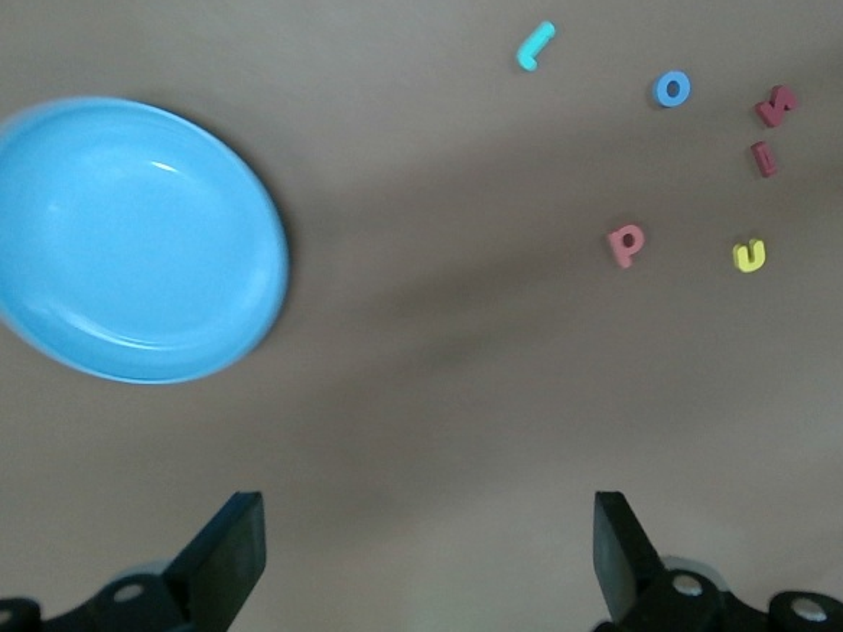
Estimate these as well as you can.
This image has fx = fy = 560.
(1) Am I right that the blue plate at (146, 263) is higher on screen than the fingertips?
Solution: yes
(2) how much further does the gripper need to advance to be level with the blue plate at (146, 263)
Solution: ~23.7cm
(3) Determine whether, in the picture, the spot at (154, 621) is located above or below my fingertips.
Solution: below
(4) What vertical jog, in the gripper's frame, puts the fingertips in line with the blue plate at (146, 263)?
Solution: up 6.2cm
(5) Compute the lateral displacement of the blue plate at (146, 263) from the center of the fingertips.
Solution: left 21.7cm
